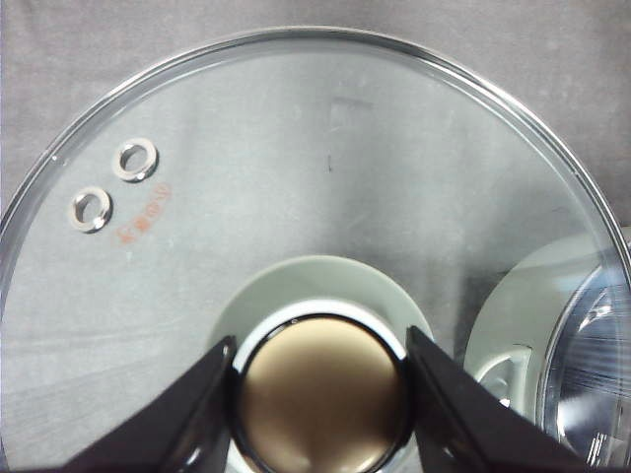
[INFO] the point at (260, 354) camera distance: 4.2 in
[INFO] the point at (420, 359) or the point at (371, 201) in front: the point at (420, 359)
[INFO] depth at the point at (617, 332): 6.6 in
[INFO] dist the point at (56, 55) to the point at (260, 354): 17.1 in
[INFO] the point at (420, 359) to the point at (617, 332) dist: 4.2 in
